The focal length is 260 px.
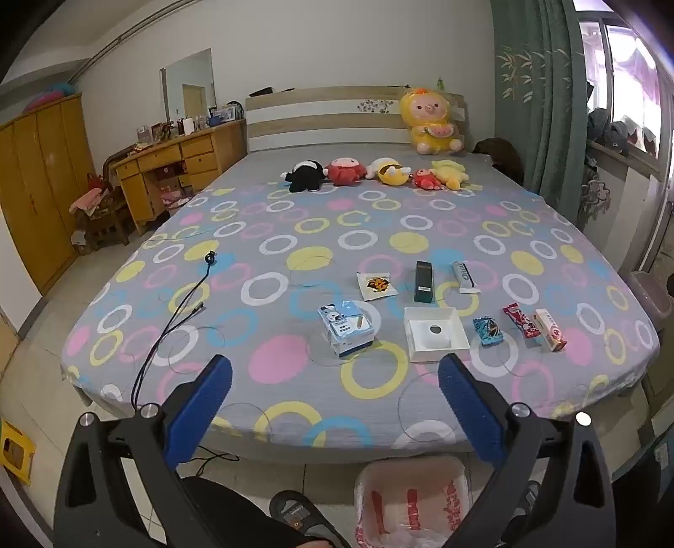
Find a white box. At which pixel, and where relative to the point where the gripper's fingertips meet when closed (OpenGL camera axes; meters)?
(436, 334), offset (0.165, -0.048, -0.260)

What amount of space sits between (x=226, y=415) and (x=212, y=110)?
88.24 inches

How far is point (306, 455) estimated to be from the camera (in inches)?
12.80

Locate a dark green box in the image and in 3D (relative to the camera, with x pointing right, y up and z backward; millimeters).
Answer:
(423, 282), at (181, 1, -504)

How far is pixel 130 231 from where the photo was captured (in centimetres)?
195.0

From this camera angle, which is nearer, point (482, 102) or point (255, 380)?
point (255, 380)

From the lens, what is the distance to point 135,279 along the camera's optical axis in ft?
1.982

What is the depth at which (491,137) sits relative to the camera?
1.635 m

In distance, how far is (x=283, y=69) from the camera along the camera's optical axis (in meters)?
1.503

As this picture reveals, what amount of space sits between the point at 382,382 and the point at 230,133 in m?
2.012

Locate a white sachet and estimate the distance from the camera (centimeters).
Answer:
[377,286], 51.2 centimeters

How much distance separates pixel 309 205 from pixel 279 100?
1.404 m

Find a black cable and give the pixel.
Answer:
[187,315]

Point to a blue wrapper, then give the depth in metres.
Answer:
(487,331), 0.382 metres

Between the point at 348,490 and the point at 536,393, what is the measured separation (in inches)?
21.64

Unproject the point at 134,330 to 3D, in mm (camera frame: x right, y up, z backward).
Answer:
(-454, -108, -450)

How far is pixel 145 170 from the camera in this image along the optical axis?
153.4 centimetres

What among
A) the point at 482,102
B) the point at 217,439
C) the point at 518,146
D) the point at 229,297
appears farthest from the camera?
the point at 482,102

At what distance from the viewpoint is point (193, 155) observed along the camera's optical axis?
1.497 m

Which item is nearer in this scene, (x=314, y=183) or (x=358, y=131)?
(x=314, y=183)

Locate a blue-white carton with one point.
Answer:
(346, 328)

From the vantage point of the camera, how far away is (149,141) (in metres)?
1.729

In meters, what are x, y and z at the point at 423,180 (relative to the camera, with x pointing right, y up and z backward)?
(0.378, 0.437, -0.995)
